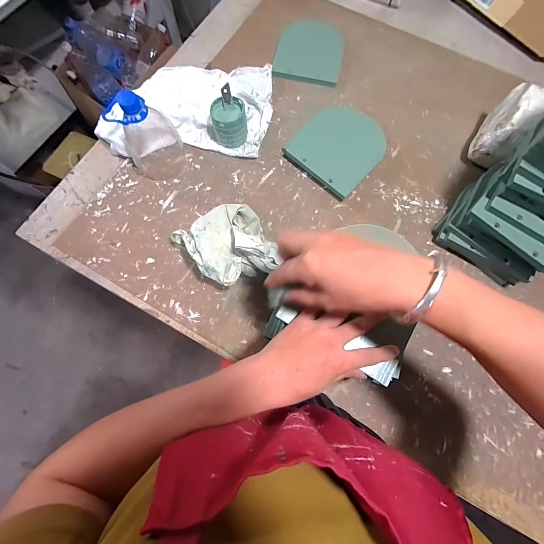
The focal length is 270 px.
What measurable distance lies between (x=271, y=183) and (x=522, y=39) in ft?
2.320

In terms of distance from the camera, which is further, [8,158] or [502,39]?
[8,158]

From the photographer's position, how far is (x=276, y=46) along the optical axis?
599mm

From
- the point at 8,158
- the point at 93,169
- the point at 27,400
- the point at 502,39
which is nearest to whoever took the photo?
the point at 93,169

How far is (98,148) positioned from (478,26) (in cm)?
97.3

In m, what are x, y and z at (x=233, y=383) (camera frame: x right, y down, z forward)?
(-0.037, 0.108, 0.260)

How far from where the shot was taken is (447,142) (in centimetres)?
57.2

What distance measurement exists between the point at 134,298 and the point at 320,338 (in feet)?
1.118

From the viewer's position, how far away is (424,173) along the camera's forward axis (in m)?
0.547

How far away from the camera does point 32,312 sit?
142.0 cm

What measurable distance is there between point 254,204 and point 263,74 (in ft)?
1.039

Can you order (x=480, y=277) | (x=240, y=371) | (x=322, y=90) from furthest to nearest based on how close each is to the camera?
(x=322, y=90), (x=480, y=277), (x=240, y=371)

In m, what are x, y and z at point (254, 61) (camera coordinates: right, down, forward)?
(-0.038, -0.470, 0.601)

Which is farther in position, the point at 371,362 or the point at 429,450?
the point at 429,450

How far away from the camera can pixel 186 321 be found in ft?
1.485

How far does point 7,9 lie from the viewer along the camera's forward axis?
0.740 meters

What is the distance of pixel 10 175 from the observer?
119.7cm

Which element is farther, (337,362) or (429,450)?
(429,450)

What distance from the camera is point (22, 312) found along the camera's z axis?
4.685 ft

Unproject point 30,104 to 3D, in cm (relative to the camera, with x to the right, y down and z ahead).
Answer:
(-101.2, -70.2, 113.0)

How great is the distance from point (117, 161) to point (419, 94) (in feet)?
2.177

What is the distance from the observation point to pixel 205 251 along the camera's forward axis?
410 millimetres

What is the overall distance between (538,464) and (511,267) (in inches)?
11.76
